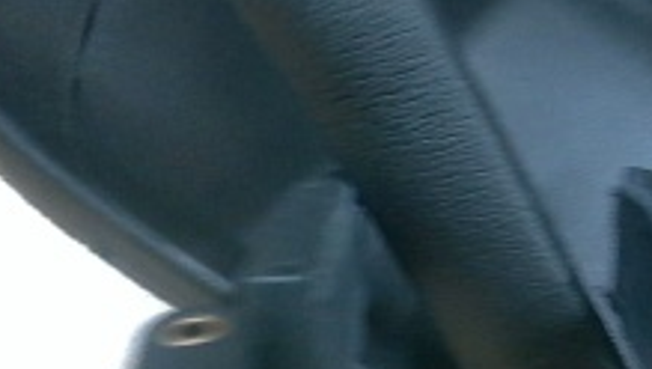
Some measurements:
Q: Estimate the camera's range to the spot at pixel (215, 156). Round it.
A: roughly 13 cm
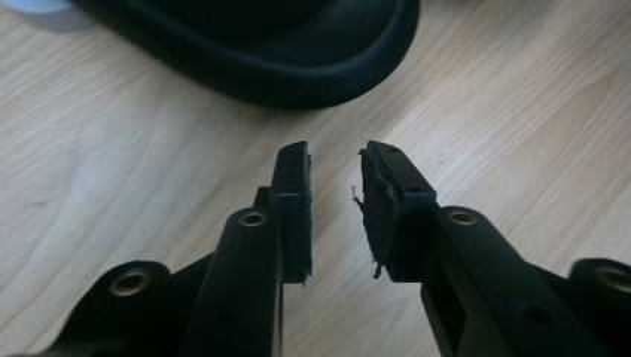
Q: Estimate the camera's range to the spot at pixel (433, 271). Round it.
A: roughly 8 cm
